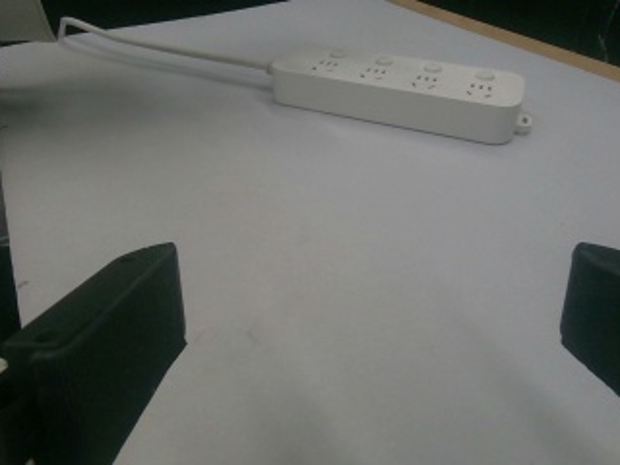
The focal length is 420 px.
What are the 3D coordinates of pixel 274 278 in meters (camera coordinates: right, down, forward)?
(-0.018, 0.023, 0.216)

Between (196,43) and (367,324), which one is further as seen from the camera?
(196,43)

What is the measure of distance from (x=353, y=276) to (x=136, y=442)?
0.389 ft

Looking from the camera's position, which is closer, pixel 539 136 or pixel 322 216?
pixel 322 216

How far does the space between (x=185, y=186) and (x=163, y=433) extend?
160mm

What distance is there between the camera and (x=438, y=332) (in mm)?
189

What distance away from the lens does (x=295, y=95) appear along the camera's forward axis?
35.1 cm

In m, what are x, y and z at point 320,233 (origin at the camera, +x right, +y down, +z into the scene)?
(0.006, 0.001, 0.241)

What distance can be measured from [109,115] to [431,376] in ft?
1.057

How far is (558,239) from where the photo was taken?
9.17 inches

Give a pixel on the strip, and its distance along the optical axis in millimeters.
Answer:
[402,88], 312 millimeters

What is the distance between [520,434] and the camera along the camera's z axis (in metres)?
0.155

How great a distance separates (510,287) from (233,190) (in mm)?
172

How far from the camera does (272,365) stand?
0.179 meters

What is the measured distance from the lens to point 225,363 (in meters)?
0.181

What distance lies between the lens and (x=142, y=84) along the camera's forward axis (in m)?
0.399

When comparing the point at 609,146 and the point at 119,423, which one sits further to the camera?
the point at 609,146

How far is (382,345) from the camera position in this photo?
18.5 cm
